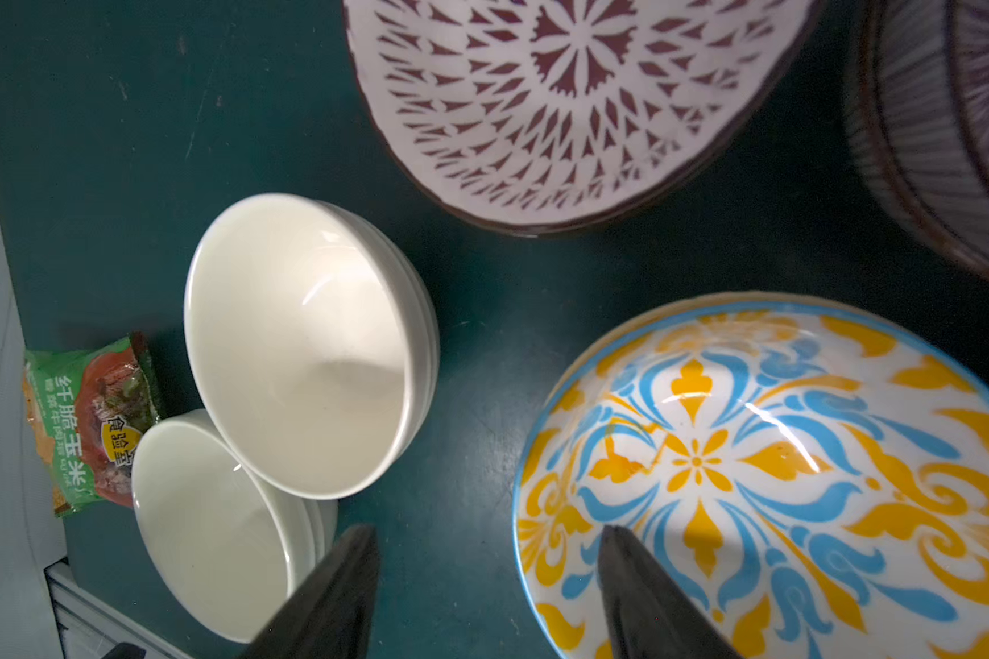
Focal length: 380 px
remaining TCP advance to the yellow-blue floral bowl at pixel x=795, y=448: 42 mm
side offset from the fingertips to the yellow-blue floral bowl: Right by 113 mm
